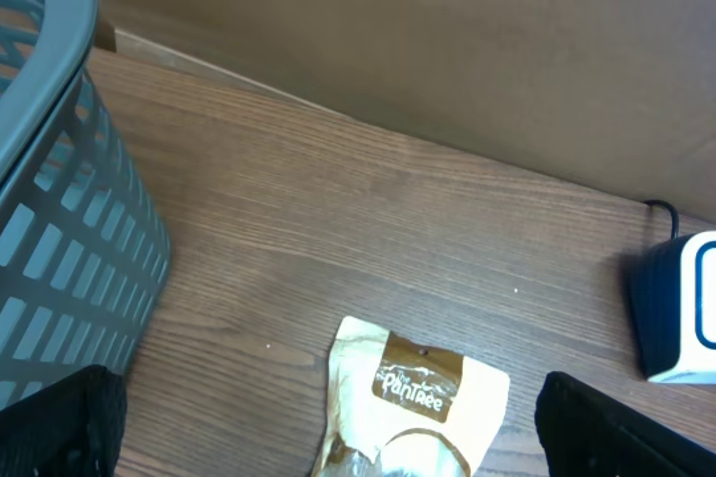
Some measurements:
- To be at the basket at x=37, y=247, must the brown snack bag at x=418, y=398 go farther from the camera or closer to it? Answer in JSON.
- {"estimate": "closer"}
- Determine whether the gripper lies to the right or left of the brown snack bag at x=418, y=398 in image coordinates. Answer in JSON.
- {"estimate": "left"}
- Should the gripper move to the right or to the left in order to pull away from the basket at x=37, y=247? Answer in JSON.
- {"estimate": "right"}
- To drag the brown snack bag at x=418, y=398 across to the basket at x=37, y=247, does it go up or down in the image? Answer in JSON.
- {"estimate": "up"}
